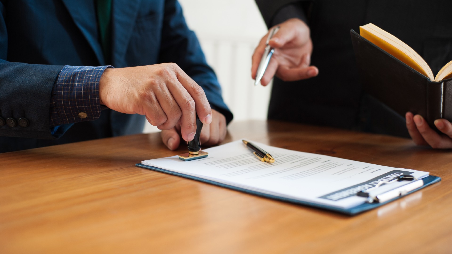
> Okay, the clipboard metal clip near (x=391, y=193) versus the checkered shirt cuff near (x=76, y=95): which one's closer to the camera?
clipboard metal clip
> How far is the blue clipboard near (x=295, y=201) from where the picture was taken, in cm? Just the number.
53.3
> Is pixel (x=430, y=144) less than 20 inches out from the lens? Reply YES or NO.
NO
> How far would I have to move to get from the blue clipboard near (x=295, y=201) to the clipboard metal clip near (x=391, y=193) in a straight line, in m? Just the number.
0.115
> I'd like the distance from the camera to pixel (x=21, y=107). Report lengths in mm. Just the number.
709
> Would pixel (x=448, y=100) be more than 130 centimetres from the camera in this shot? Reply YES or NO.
NO
